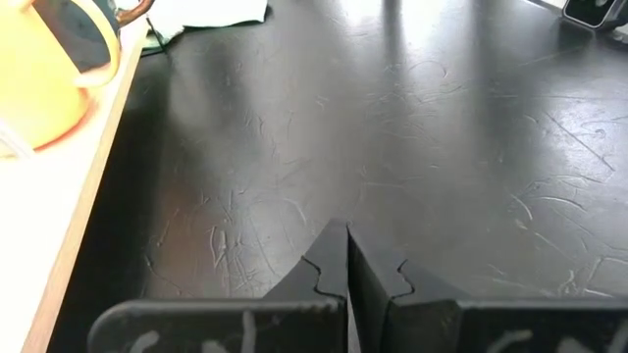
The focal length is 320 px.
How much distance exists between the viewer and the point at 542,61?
26.9 centimetres

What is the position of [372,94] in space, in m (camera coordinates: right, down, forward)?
(0.047, -0.073, 0.270)

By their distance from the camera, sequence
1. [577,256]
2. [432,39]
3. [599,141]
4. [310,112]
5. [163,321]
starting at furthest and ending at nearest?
[432,39] > [310,112] > [599,141] > [577,256] > [163,321]

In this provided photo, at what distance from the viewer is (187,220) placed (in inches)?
7.99

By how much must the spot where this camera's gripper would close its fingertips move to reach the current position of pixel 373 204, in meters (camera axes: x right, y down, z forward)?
(0.024, -0.004, 0.082)

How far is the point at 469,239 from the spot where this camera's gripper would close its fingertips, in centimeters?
9.2

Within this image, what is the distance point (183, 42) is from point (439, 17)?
0.31 meters

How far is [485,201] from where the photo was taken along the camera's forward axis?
0.598 ft

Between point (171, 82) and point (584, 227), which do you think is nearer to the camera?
point (584, 227)

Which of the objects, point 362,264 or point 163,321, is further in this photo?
point 362,264

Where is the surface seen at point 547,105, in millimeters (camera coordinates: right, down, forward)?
(169, -55, 231)

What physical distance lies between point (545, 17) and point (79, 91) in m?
0.42

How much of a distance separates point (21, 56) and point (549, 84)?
0.35m

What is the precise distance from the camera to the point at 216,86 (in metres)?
0.32

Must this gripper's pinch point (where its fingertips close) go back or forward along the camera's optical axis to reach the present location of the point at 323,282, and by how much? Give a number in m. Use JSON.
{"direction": "back", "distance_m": 0.047}

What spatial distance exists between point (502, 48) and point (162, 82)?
0.34 meters

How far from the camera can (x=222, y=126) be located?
0.876ft

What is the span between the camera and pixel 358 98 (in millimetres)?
269

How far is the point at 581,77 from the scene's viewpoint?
245mm

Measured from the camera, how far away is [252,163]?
231mm

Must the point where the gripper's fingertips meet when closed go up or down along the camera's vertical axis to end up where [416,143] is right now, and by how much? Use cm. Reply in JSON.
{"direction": "up", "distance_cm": 4.4}

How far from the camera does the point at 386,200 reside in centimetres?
19.2

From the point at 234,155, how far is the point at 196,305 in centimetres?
21.4

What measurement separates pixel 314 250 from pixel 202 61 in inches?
13.43

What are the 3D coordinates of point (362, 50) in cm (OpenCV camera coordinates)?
(4.7, -13.3, 32.6)

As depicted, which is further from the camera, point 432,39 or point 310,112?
point 432,39

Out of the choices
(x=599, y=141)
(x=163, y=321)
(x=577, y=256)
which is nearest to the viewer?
(x=163, y=321)
